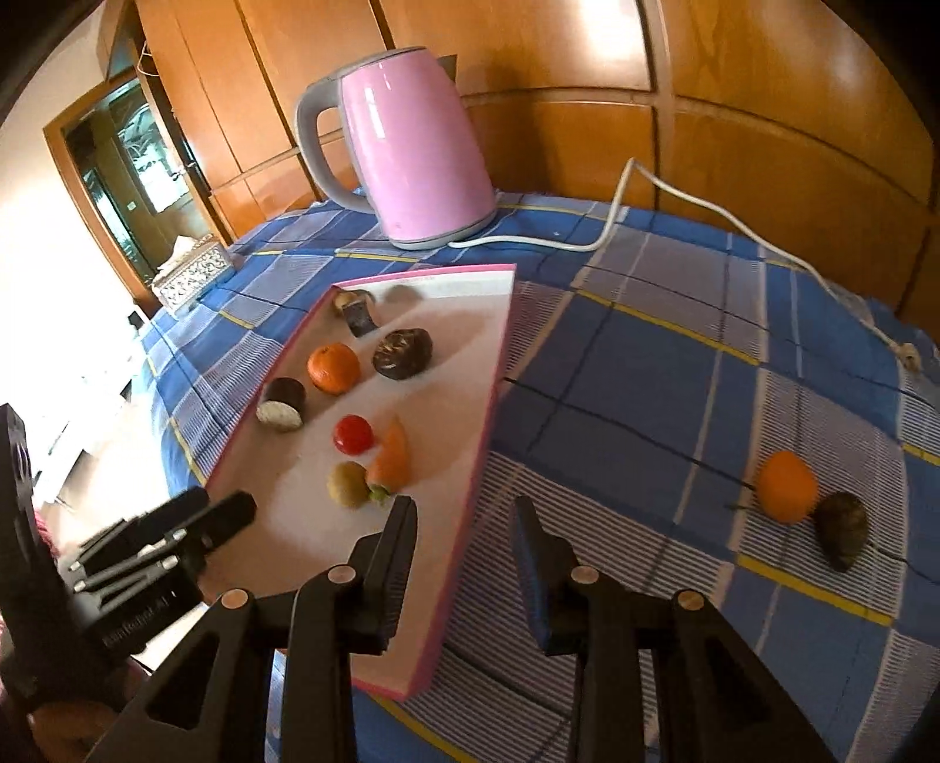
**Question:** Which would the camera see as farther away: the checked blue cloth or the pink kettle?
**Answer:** the pink kettle

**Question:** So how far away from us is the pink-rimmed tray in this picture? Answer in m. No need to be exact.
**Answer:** 0.20 m

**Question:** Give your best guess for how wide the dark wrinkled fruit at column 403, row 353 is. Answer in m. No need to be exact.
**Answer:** 0.04 m

